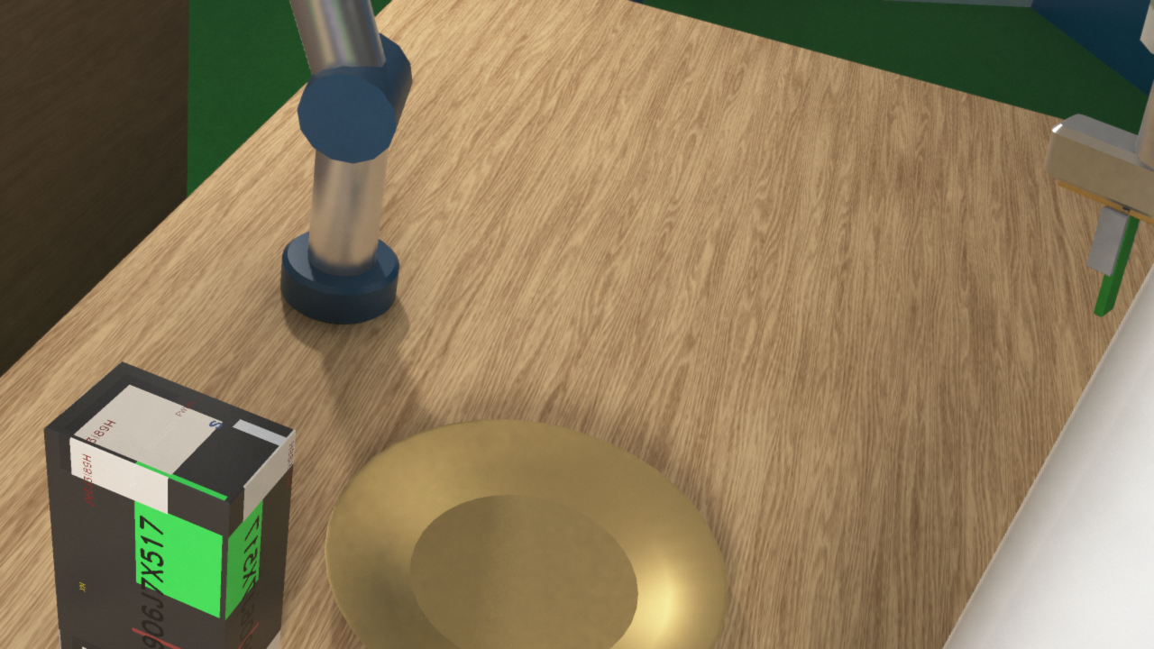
I need to know which of the plate at (521, 545) and the box at (167, 517) is farther from the camera.
Answer:
The plate, it's more distant.
Compare the spot at pixel (160, 98) with the spot at pixel (194, 528): which one is closer to the camera?
Answer:
The spot at pixel (194, 528) sits closer.
I'm wondering how far the plate at (521, 545) is from the box at (167, 517).
Answer:
Around 27.7 cm.
What is the distance between the camera and the spot at pixel (685, 636)?
Answer:
I'd estimate 79.0 cm.
